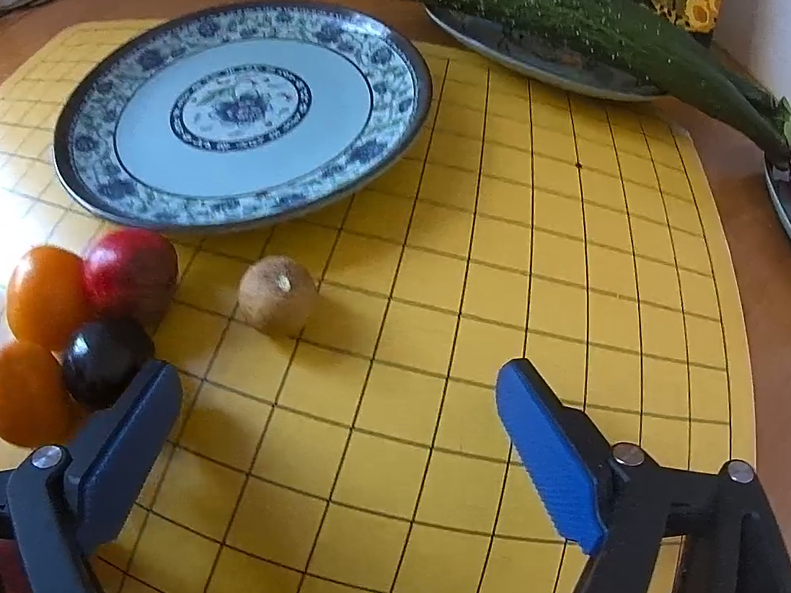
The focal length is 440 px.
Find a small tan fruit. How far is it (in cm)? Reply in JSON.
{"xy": [277, 290], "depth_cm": 12.3}
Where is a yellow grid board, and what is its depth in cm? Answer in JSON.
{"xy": [337, 524], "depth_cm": 10.2}
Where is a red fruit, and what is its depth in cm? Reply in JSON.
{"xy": [129, 267], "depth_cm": 11.8}
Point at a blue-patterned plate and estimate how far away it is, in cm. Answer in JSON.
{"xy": [249, 114], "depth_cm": 19.3}
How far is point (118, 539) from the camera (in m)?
0.10
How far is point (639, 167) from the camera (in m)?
0.18
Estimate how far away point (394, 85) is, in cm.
19.6
